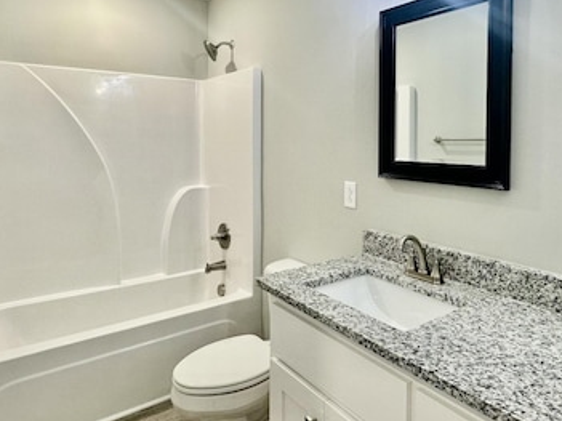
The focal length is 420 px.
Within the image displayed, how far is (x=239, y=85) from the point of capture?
2.55m

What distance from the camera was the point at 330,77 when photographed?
1.94 meters

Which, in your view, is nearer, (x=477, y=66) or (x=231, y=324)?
(x=477, y=66)

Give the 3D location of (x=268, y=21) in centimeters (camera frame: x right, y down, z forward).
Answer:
(-7, -111, 233)

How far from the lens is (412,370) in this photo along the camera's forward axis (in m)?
1.02

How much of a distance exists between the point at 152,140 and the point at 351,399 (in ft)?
7.11

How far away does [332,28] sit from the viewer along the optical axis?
6.21 feet

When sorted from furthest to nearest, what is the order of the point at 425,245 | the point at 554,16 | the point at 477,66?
the point at 425,245 > the point at 477,66 > the point at 554,16

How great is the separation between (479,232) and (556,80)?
1.78ft

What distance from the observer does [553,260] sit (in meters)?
1.25

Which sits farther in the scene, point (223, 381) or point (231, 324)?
point (231, 324)

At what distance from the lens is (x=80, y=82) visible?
8.38 ft

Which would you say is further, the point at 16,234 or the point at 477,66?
the point at 16,234

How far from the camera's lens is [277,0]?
7.33ft

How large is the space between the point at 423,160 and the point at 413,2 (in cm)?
61

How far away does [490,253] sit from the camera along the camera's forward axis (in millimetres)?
1409

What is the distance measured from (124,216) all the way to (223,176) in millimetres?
682

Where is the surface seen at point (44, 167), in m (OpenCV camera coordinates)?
(-1.39, -0.27, 2.55)

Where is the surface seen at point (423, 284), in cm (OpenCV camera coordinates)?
(50, 25, 150)

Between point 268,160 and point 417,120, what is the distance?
3.50 ft

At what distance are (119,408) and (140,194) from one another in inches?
48.2

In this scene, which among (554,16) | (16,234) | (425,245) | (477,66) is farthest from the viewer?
(16,234)

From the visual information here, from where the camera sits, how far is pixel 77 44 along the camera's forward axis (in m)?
2.62
